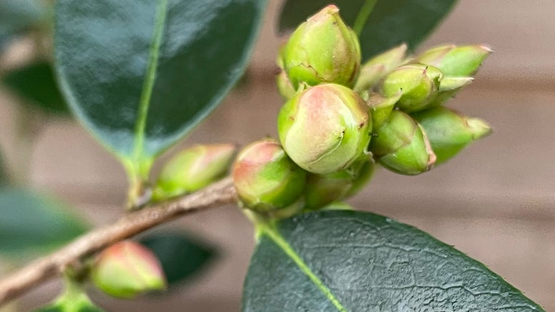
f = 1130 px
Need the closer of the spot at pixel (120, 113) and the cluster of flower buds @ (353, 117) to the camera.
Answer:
the cluster of flower buds @ (353, 117)
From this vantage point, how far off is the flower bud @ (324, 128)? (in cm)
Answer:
12.0 cm
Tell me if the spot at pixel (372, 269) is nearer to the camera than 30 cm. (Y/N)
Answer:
Y
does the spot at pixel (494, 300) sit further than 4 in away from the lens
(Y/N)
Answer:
Y
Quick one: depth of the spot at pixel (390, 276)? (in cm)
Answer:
12.9 cm
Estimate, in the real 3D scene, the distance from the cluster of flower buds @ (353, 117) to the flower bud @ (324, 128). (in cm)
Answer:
0.3 cm
